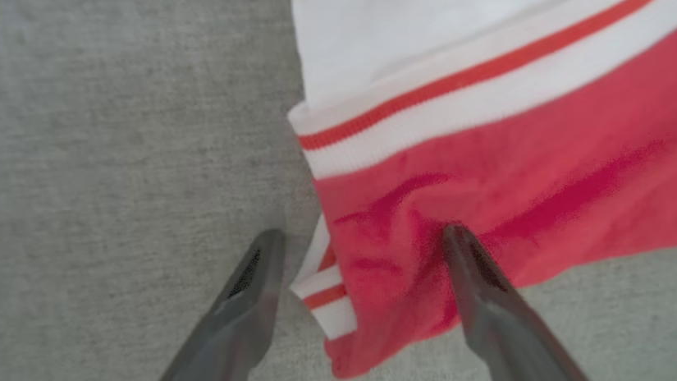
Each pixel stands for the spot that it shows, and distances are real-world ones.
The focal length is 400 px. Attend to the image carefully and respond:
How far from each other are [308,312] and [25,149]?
0.078m

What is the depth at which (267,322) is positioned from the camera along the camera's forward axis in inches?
3.37

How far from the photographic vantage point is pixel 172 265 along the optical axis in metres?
0.103

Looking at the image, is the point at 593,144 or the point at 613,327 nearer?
the point at 593,144

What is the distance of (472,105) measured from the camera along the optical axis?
98 mm

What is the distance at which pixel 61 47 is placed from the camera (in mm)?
93

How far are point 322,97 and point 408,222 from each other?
0.037 meters

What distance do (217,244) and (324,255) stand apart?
27 mm

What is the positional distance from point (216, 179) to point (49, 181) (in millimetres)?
38

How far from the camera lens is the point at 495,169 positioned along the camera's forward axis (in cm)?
10.2

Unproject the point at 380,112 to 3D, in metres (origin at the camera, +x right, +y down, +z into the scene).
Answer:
(0.010, -0.019, 0.096)

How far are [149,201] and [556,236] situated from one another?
4.25 inches

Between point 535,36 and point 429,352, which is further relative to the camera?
point 429,352

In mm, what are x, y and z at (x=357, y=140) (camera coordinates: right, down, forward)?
(5, -12, 97)

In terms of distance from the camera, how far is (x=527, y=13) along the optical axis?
0.306 feet

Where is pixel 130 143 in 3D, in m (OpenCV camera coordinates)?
(-0.048, -0.011, 0.097)

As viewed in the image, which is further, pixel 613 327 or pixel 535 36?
pixel 613 327

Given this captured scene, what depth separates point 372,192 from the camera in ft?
0.330

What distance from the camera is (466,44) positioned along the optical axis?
0.308ft

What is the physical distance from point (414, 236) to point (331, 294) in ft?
0.087

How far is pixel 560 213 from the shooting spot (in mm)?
109
